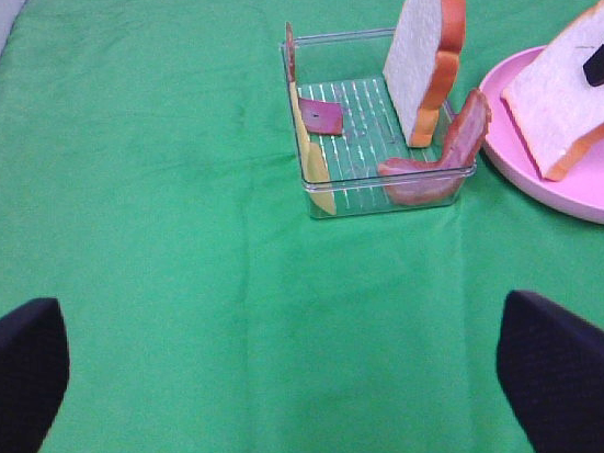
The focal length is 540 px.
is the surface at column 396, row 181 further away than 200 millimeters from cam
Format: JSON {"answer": true}
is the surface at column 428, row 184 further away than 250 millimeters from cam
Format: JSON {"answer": true}
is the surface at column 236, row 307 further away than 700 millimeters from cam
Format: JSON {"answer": false}
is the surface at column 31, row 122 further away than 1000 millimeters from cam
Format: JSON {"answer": false}
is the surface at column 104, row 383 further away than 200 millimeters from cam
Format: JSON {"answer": true}
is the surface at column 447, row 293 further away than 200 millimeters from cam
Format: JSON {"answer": true}
